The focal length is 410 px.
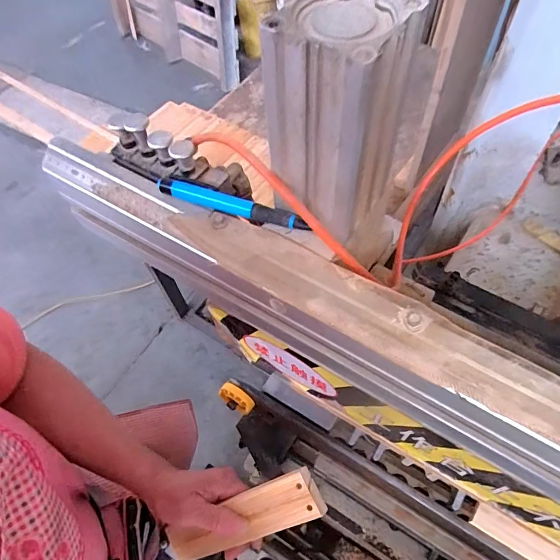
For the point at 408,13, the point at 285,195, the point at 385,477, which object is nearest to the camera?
the point at 408,13

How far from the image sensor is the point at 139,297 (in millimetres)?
1647

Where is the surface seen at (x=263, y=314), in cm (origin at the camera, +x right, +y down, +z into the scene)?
(-1.2, 3.0, 33.0)

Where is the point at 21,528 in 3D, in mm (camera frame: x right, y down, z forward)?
(-143, 138, 210)

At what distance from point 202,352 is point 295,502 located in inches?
48.38

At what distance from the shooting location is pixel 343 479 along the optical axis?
0.547 meters

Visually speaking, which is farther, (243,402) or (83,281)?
(83,281)

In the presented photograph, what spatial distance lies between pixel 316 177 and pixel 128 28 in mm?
2657

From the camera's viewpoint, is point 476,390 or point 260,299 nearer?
point 476,390

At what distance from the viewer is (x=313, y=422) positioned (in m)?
0.466

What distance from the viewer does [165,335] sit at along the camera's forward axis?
1.566 m

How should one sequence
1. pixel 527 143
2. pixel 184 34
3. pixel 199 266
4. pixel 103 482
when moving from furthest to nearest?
pixel 184 34 > pixel 527 143 > pixel 103 482 > pixel 199 266

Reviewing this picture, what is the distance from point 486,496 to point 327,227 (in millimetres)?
269

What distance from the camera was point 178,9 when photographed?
228.7 cm

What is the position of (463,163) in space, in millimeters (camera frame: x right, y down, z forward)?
(338, -203, 785)

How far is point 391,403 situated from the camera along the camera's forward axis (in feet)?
1.011

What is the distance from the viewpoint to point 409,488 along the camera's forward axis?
16.61 inches

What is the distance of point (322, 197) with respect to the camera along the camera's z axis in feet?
0.937

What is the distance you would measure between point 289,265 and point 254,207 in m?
0.052

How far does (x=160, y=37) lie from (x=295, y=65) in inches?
103.46

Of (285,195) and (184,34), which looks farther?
(184,34)

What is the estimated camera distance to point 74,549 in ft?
0.811

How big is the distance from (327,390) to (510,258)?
20.27 inches
